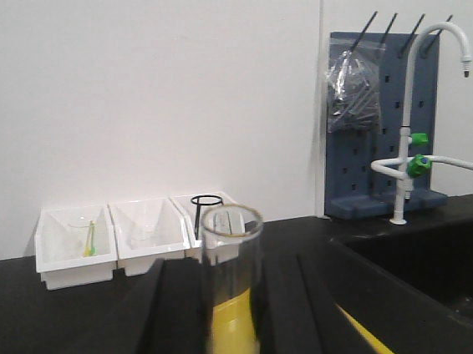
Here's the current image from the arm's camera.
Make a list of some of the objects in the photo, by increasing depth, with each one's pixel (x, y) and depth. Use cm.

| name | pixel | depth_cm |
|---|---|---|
| white plastic bin | [61, 236] | 101.2 |
| black ring stand | [196, 199] | 106.8 |
| white plastic bin | [146, 231] | 110.1 |
| white plastic bin | [183, 203] | 112.1 |
| clear plastic bag | [353, 77] | 116.7 |
| blue drying rack | [353, 190] | 130.1 |

